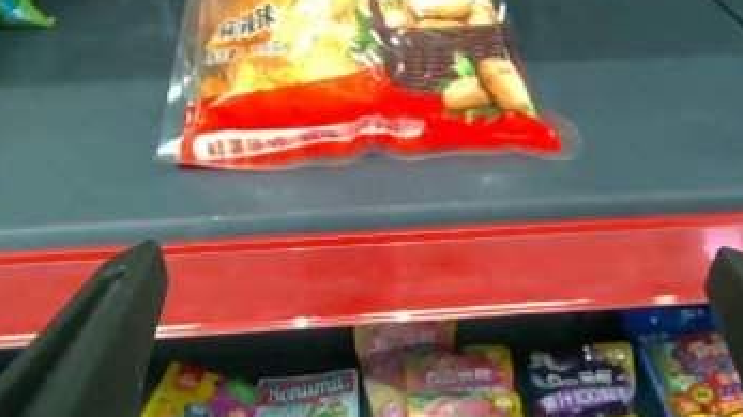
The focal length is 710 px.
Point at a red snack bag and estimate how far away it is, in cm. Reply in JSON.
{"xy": [343, 60], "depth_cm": 31.2}
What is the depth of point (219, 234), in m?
0.295
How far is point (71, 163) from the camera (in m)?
0.330
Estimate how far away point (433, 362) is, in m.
0.753
